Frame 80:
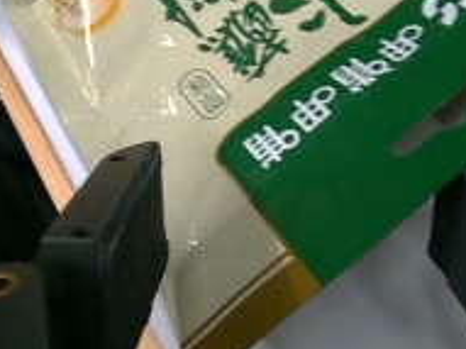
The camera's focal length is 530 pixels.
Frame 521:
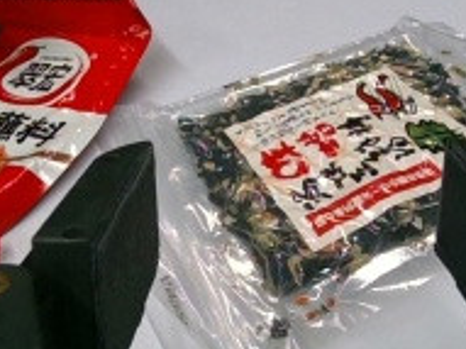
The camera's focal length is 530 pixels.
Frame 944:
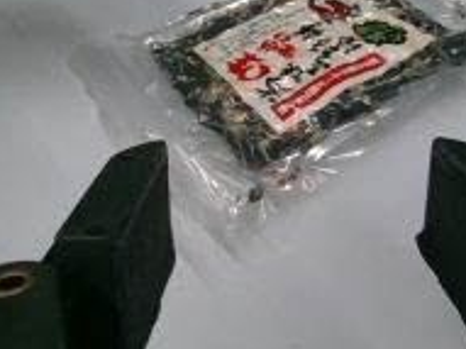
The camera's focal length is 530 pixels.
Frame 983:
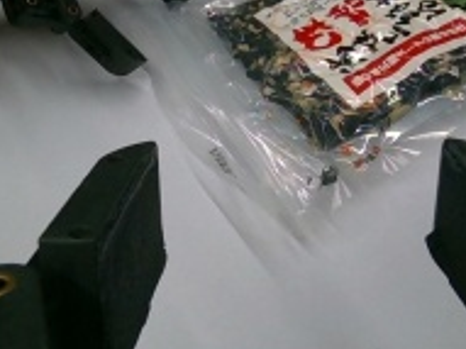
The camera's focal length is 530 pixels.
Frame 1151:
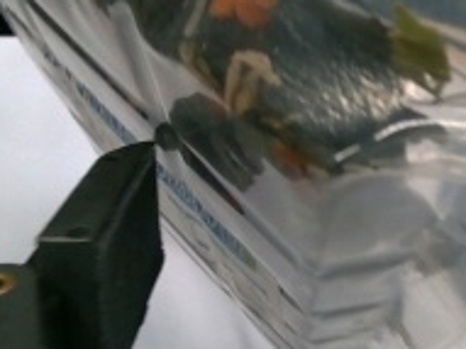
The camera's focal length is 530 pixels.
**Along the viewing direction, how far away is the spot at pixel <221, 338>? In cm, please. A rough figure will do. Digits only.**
24

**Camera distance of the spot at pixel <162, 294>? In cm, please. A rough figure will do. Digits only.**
25

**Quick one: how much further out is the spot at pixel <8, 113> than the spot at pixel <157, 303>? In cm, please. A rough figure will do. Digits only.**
11

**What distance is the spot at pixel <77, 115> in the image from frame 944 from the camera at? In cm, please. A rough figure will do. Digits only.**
34

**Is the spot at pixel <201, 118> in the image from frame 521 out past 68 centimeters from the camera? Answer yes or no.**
No.

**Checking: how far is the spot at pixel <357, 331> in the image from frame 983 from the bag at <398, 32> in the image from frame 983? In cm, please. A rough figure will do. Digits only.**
16

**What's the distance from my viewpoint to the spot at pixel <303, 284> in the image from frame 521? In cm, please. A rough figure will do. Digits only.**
24

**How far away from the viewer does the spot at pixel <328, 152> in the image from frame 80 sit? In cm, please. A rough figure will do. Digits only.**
11

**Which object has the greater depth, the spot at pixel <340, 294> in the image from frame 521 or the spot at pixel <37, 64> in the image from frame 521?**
spot at pixel <37, 64> in the image from frame 521

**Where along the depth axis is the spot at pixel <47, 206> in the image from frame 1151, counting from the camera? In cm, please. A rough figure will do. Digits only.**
29

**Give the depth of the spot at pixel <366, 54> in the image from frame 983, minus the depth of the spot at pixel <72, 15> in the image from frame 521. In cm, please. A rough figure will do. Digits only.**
-11

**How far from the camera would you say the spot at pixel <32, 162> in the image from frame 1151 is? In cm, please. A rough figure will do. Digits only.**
32

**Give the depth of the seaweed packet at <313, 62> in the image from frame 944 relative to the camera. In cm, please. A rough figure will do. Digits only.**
32

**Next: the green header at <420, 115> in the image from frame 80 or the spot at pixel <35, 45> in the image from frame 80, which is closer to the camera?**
green header at <420, 115> in the image from frame 80

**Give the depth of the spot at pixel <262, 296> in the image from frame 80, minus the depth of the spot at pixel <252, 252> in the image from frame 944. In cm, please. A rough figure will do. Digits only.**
-15

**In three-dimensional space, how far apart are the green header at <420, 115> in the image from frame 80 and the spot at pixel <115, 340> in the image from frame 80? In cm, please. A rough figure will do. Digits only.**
7

